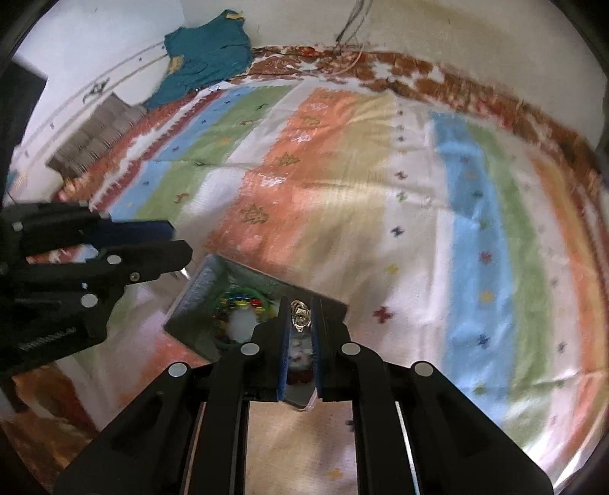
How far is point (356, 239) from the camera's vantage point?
28.6 centimetres

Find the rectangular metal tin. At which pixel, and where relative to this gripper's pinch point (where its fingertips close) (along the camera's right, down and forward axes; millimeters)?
[198,293], offset (-103, 6, 78)

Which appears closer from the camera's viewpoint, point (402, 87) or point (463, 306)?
point (463, 306)

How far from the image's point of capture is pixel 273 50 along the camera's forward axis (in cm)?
71.6

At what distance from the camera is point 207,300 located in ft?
0.731

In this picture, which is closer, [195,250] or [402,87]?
[195,250]

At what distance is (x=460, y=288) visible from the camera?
0.239m

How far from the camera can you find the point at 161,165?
1.316ft

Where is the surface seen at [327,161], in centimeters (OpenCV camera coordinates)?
(3.8, -14.4, 36.2)

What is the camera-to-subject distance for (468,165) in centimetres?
35.4

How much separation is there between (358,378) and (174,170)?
0.456 m

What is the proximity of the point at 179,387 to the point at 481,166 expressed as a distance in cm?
54.1

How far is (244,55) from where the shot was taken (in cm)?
67.2

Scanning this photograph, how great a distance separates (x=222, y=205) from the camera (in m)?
0.324

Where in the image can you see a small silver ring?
(300, 315)

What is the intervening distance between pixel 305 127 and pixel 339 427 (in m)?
0.482

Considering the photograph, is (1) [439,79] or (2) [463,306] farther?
(1) [439,79]

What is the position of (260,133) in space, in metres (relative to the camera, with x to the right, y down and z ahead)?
(-0.088, -0.231, 0.420)

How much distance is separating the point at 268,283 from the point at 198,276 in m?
0.067
